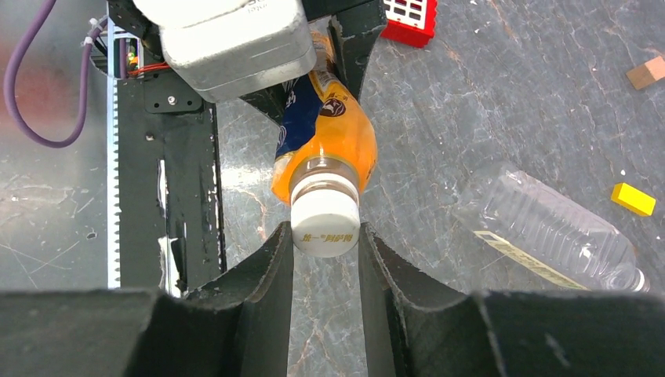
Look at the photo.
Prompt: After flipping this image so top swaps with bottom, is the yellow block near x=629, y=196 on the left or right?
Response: right

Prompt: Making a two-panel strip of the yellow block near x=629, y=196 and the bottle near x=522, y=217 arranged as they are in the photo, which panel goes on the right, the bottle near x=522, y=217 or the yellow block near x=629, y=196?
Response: the yellow block

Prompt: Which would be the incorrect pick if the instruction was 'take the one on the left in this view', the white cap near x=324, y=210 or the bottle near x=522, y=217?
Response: the bottle

